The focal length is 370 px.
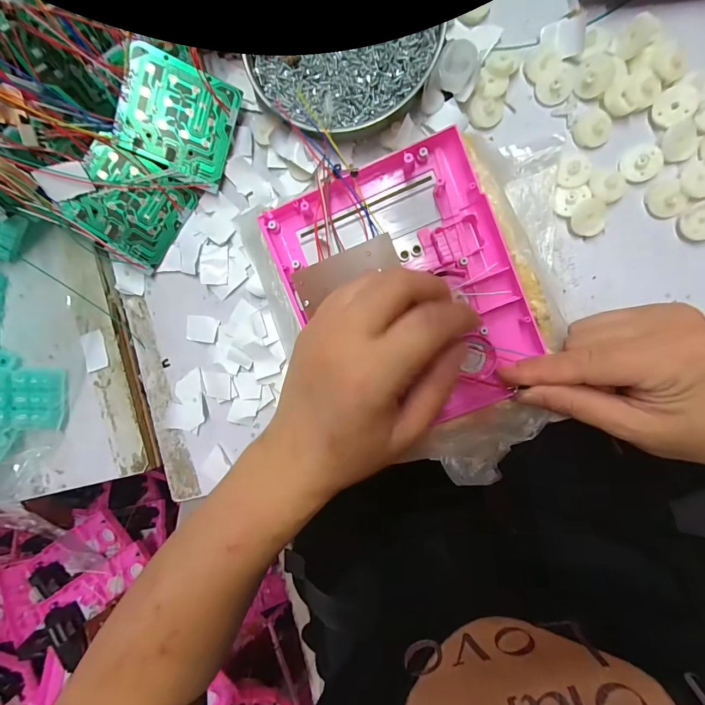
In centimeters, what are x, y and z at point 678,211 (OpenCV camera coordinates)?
(21.3, -9.2, 24.0)

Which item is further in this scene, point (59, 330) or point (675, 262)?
point (59, 330)

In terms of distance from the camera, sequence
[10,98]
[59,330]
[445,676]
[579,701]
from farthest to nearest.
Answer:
[59,330] > [10,98] > [445,676] > [579,701]

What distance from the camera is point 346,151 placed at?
10.57 inches

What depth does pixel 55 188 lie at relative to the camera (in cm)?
25.3

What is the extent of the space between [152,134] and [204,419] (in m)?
0.21

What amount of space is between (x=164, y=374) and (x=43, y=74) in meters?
0.21

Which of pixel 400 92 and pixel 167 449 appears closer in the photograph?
pixel 400 92

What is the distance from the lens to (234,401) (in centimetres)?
28.9

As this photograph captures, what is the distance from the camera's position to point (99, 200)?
266 millimetres

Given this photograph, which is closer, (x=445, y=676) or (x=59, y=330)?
(x=445, y=676)

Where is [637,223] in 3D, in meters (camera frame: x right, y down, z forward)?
(0.192, -0.087, 0.247)

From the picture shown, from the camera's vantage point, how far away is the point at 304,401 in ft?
0.61

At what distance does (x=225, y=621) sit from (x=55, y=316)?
261 millimetres

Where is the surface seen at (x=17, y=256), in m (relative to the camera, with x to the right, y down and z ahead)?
(-0.271, -0.078, 0.297)

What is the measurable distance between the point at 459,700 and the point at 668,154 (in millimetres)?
331

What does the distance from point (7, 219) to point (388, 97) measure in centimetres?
28.3

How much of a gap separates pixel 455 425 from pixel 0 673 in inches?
32.61

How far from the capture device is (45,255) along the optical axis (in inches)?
11.89

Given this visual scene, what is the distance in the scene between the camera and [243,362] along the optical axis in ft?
0.94

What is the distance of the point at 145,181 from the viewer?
0.893 feet

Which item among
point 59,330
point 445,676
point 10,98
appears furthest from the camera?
point 59,330

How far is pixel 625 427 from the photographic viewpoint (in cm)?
19.5
